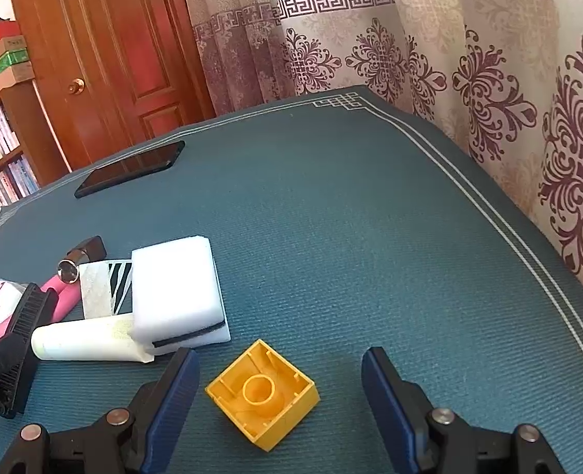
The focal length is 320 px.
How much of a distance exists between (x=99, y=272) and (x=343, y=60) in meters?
0.491

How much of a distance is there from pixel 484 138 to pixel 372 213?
0.420ft

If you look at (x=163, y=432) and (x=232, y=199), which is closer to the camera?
(x=163, y=432)

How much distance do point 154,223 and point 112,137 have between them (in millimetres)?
1202

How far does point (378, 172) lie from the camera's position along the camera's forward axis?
0.857ft

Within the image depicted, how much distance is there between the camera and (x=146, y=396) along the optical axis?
7.9 cm

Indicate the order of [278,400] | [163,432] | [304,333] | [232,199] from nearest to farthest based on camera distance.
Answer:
[163,432] < [278,400] < [304,333] < [232,199]

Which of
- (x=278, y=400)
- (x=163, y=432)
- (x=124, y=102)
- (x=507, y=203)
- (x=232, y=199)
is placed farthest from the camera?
(x=124, y=102)

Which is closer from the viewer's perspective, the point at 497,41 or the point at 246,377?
the point at 246,377

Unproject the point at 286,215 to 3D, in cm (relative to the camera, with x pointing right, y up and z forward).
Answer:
(-0.4, 1.6, 23.4)

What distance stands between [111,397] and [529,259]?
0.262 meters

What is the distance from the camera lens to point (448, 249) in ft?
0.584

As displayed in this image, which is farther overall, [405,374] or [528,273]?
[528,273]

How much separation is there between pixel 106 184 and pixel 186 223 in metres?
0.213

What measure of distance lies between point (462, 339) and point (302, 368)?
7.8cm

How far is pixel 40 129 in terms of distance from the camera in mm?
1002

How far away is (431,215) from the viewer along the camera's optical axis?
0.676ft

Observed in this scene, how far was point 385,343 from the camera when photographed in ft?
0.456

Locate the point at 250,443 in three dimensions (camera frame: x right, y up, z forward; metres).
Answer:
(-0.017, -0.086, 0.113)

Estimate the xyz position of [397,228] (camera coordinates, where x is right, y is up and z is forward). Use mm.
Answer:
(70, 7, 201)

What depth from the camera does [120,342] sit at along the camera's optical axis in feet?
0.499

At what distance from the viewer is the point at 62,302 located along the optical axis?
0.631 ft

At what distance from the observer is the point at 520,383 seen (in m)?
0.106
